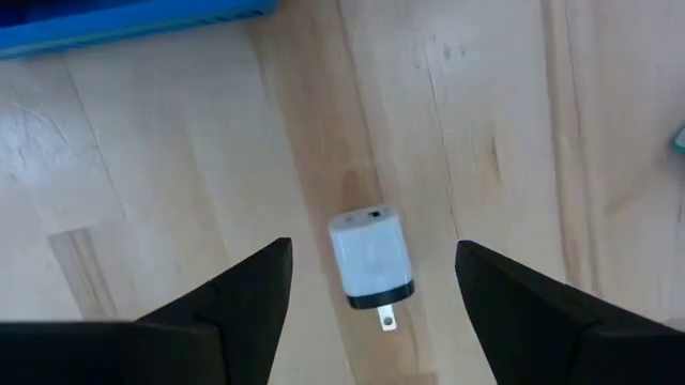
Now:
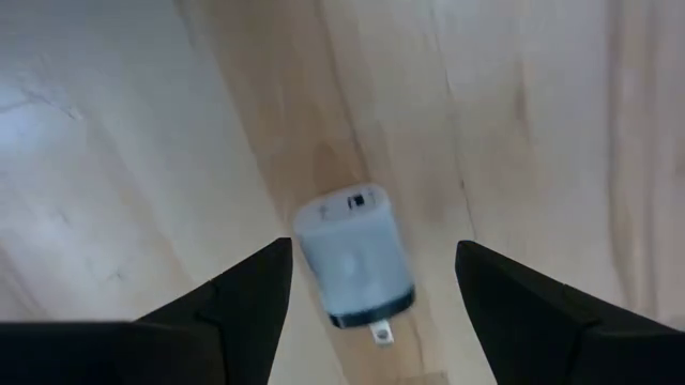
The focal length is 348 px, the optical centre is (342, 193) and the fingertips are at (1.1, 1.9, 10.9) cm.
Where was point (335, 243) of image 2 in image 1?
[356, 241]
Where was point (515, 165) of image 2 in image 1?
[491, 197]
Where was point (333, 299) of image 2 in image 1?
[352, 283]
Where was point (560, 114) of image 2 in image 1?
[522, 161]
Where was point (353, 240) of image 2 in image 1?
[370, 240]
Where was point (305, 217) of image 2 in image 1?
[335, 222]
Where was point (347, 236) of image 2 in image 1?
[365, 237]
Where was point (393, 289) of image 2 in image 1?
[397, 280]
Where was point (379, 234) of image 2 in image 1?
[389, 238]
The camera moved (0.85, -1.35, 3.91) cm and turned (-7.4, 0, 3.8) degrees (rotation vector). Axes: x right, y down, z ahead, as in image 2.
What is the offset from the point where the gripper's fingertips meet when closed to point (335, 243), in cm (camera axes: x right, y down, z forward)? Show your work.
In image 1: (356, 241)
Lens distortion: small
Without the rotation = (356, 241) rotated by (7.4, 0, -3.8) degrees = (358, 195)
Disparity in y = 195 − 243 = -48 px
Pixels from centre = 195 − 193 = 2 px
Depth = (focal length × move down − pixels from centre × move ahead) ÷ disparity = (348 × (-1.35) − 2 × 3.91) ÷ (-48) = (-469.8 − 7.82) ÷ (-48) = -477.62 ÷ (-48) = 10.0 cm
Right of the camera = (x − centre x) × depth ÷ focal length = (335 − 342) × 10.0 ÷ 348 = -0.2 cm
Down from the camera = (y − centre y) × depth ÷ focal length = (243 − 193) × 10.0 ÷ 348 = 1.4 cm
Offset = (right, down, depth) − fingertips = (-0.2, 1.4, 10.0) − (1.1, 1.9, 10.9) = (-1.3, -0.5, -0.9) cm
Between the fingers? yes
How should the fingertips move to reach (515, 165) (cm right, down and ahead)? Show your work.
In image 1: (491, 197)
Lens distortion: small
Without the rotation = (491, 197) rotated by (7.4, 0, -3.8) degrees = (491, 142)
Disparity in x = 491 − 515 = -24 px
Pixels from centre = 491 − 342 = 149 px
Depth = (focal length × move right − pixels from centre × move ahead) ÷ disparity = (348 × 0.85 − 149 × 3.91) ÷ (-24) = (295.8 − 582.59) ÷ (-24) = -286.79 ÷ (-24) = 11.9 cm
Right of the camera = (x − centre x) × depth ÷ focal length = (515 − 342) × 11.9 ÷ 348 = 5.9 cm
Down from the camera = (y − centre y) × depth ÷ focal length = (165 − 193) × 11.9 ÷ 348 = -1.0 cm
Offset = (right, down, depth) − fingertips = (5.9, -1.0, 11.9) − (1.1, 1.9, 10.9) = (4.8, -2.9, 1.0) cm
Between the fingers? no
